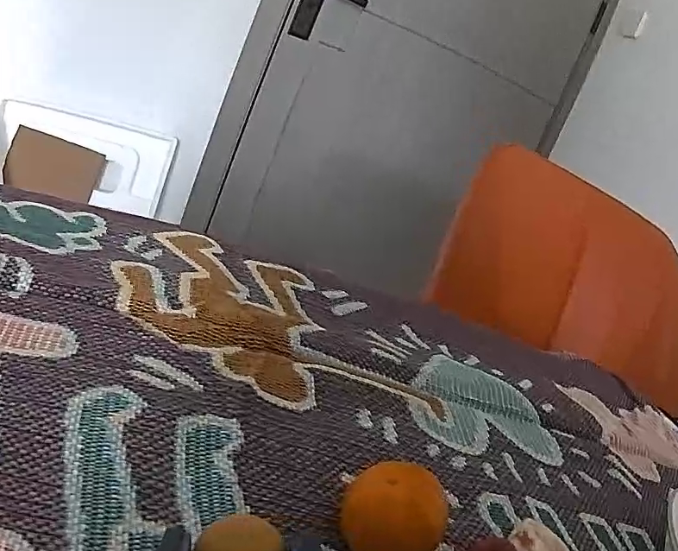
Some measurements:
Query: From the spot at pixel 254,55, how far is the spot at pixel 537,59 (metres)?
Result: It comes to 0.78 meters.
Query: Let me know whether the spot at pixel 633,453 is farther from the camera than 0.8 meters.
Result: no
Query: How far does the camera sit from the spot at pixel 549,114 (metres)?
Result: Maybe 1.75 meters.
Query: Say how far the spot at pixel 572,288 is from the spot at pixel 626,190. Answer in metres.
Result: Around 0.75 meters, point to point.
